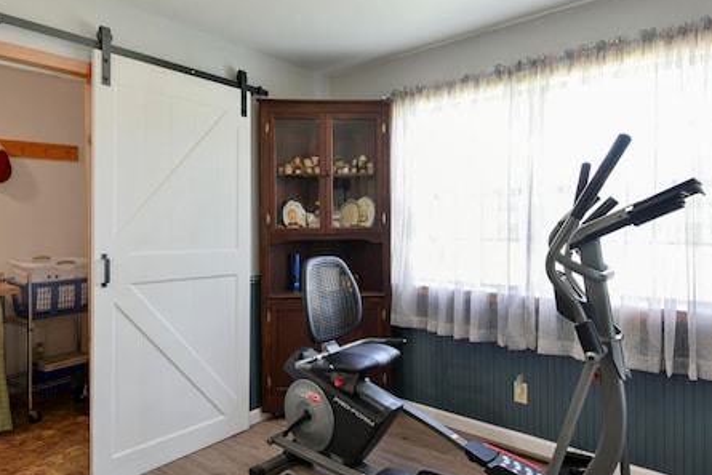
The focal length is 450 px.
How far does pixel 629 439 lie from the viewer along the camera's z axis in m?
2.35

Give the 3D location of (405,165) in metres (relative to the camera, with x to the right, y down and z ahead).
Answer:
(0.35, -0.50, 3.12)

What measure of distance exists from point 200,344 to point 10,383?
75.9 inches

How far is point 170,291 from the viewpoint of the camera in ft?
8.55

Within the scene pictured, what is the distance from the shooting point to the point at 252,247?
314 cm

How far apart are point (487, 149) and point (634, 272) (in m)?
1.06

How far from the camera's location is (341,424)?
2.26 m

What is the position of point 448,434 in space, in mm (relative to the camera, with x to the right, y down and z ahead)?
(439, 930, 2148)

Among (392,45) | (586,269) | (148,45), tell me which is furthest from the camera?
(392,45)

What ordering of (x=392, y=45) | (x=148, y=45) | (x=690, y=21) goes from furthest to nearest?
(x=392, y=45), (x=148, y=45), (x=690, y=21)

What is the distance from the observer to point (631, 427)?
2346 mm

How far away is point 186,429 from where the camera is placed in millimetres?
2681

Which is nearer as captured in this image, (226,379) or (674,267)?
(674,267)

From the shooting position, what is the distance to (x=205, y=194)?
277cm

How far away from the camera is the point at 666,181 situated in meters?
2.17

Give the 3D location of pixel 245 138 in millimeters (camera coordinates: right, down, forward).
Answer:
(-741, -667, 2985)

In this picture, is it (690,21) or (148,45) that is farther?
(148,45)

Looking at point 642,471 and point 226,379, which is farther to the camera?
point 226,379

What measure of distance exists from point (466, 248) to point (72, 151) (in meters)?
3.41

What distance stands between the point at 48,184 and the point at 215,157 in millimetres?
1931

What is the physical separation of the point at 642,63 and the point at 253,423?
10.3 ft

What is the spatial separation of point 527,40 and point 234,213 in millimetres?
2105

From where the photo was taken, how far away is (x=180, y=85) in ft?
8.56
